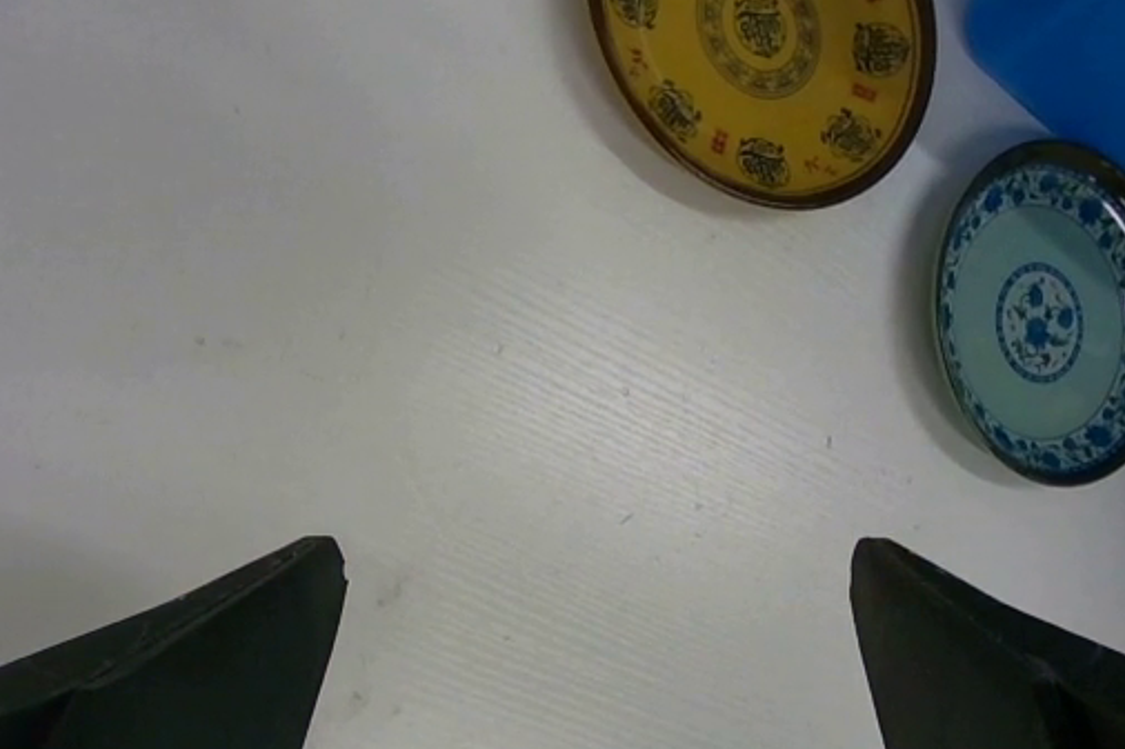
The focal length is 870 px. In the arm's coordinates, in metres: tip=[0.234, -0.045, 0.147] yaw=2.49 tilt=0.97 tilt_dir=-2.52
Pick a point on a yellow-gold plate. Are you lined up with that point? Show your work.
Yellow-gold plate: pixel (765, 38)
Going straight down, the gripper lands at: (447, 517)
Offset right in the picture ≈ 0.118 m
Offset up in the picture ≈ 0.178 m
Picture right, in the arm's axes = (cos(yaw), sin(yaw)) = (cos(2.49), sin(2.49)) = (-0.795, 0.606)
Picture up, in the arm's axes = (-sin(yaw), cos(yaw)) = (-0.606, -0.795)
Move = offset right × picture right + offset up × picture up = 0.118 × (-0.795, 0.606) + 0.178 × (-0.606, -0.795) = (-0.202, -0.070) m
New position = tip + move = (0.234, -0.045) + (-0.202, -0.070) = (0.032, -0.115) m
Length of the move = √((-0.202)² + (-0.070)²) = 0.214 m
Lined up (within 0.02 m)? 0.214 ≥ 0.02, so no
